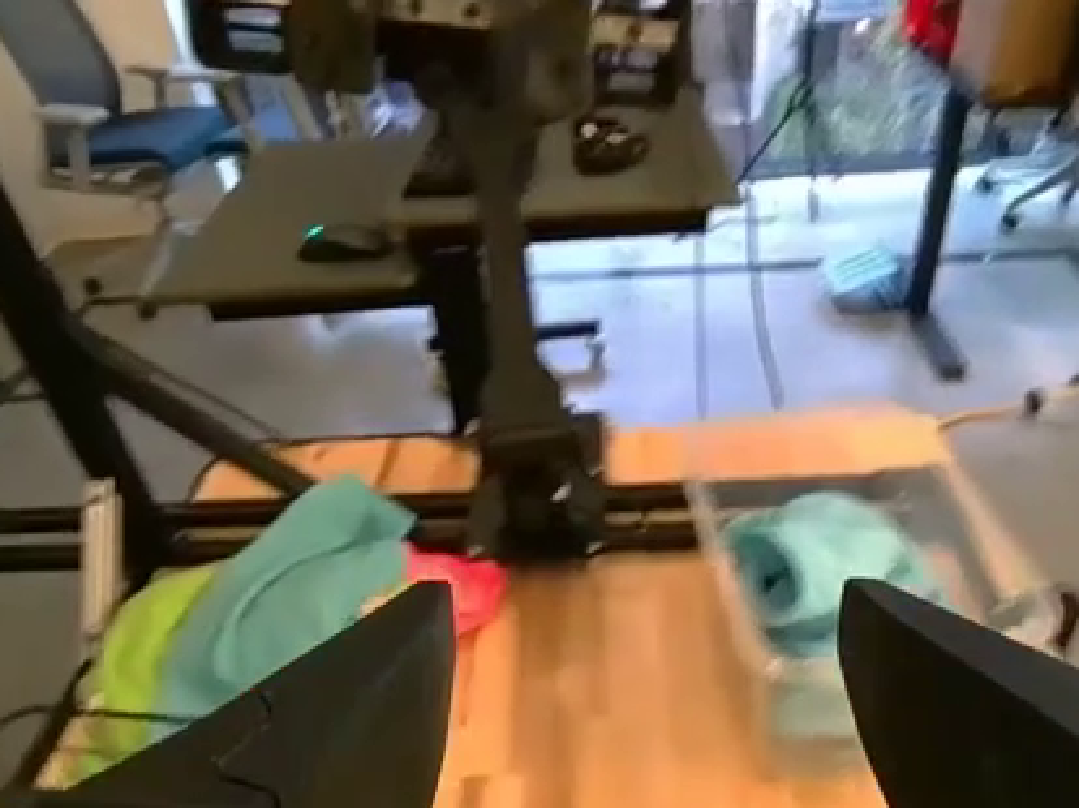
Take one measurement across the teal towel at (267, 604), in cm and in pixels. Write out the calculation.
Actual size: about 23.2 cm
Opposite edges: (160, 688), (395, 506)
Size in the image = sqrt((395 - 160)^2 + (688 - 506)^2) = 297 px
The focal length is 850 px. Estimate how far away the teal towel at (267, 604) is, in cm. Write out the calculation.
Depth = focal length * actual size / size in the image = 850 * 23.2 / 297 = 66.4 cm
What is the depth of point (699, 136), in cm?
119.6
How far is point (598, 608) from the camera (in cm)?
72.1
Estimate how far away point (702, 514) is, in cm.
59.7
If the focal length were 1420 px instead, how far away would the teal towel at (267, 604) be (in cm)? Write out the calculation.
Depth = focal length * actual size / size in the image = 1420 * 23.2 / 297 = 110.9 cm
